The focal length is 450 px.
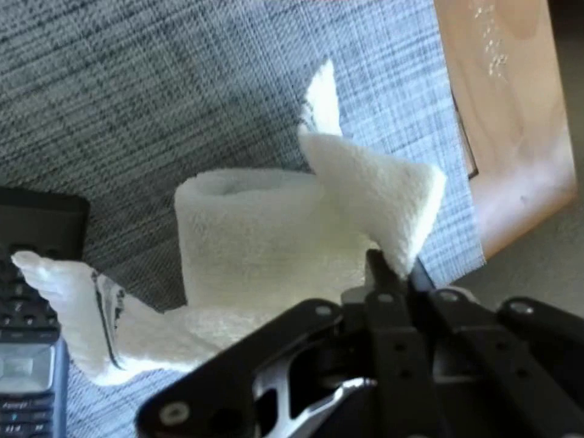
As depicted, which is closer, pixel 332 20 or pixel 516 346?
pixel 516 346

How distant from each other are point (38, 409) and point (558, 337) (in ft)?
0.933

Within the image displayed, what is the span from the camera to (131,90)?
0.236 m

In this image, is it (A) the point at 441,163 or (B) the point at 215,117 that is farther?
(A) the point at 441,163

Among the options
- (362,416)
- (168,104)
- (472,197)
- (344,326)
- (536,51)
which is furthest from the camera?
(472,197)

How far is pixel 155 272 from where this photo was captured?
28.3 centimetres

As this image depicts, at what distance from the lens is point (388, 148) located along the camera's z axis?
29.4 cm

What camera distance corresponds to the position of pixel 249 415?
0.283ft

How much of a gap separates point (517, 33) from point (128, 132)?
249 millimetres

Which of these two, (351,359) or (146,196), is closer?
(351,359)

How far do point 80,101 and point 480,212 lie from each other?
0.926ft

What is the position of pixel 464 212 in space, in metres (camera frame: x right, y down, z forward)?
(0.132, -0.005, 0.336)

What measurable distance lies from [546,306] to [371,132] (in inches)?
7.30

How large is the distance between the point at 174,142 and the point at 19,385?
165 millimetres

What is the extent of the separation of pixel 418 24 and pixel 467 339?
0.727ft

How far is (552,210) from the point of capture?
364mm

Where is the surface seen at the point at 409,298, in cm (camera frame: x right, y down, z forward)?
(3.6, 2.4, 13.4)

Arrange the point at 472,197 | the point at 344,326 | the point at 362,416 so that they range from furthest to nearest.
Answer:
the point at 472,197
the point at 344,326
the point at 362,416

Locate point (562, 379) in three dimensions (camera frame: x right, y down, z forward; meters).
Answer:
(0.066, 0.039, 0.106)

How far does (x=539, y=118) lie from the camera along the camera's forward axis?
0.320 metres

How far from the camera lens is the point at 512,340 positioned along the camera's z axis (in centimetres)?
9.7

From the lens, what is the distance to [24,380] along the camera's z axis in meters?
0.262

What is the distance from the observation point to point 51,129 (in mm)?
234
